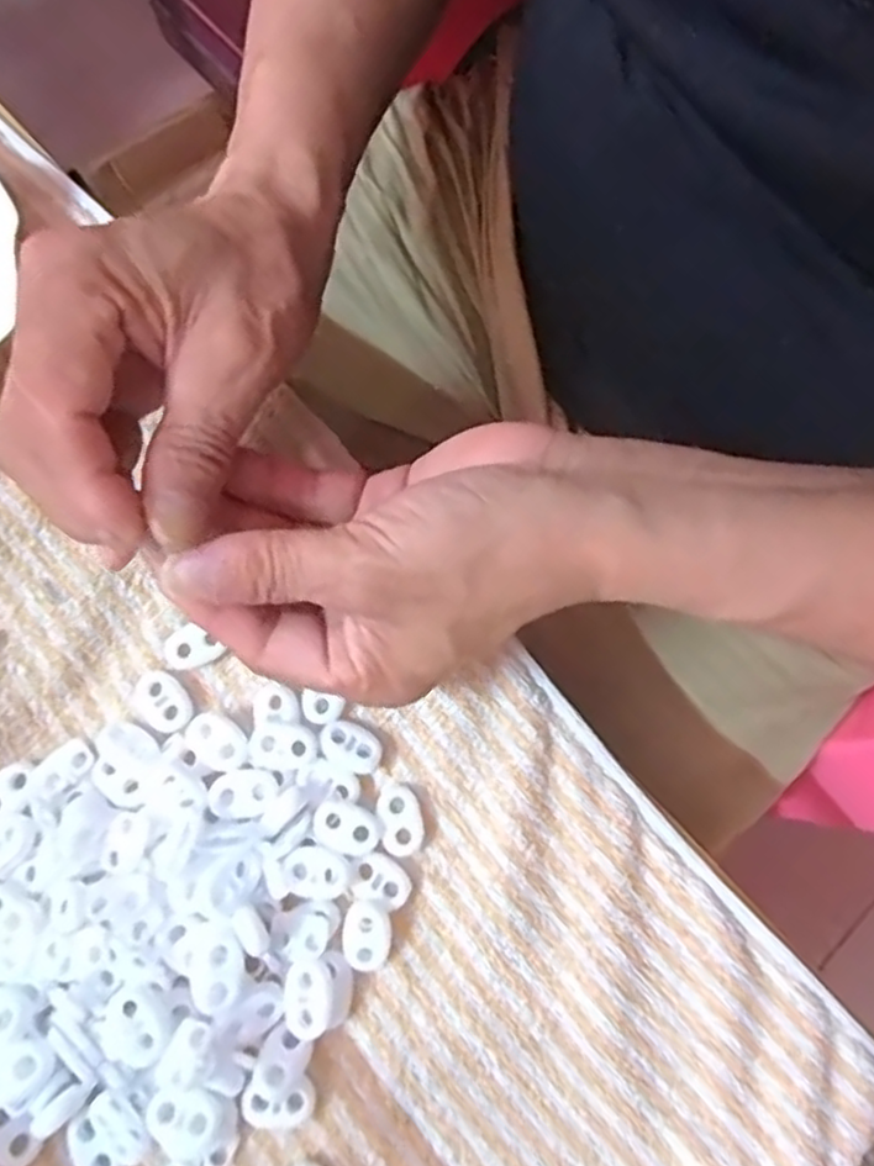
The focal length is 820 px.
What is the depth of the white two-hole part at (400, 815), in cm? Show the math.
Endpoints: (390, 780), (407, 857)
True size ≈ 2.7 cm
Size in pixels = √((407 − 390)² + (857 − 780)²) = 79 px
Distance = focal length × true size ÷ size in pixels = 820 × 2.7 ÷ 79 = 28.0 cm
